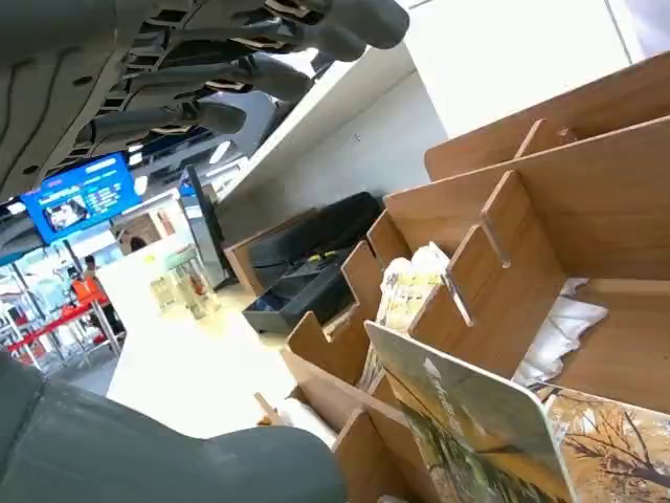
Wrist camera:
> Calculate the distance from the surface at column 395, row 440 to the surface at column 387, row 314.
83 millimeters
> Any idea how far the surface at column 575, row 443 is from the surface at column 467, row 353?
40 millimeters
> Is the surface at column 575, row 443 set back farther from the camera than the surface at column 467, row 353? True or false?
False
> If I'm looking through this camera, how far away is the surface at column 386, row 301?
220 millimeters
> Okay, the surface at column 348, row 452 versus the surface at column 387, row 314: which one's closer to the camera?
The surface at column 348, row 452
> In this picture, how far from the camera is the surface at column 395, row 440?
138 millimeters
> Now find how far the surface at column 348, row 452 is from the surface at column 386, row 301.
90 millimeters
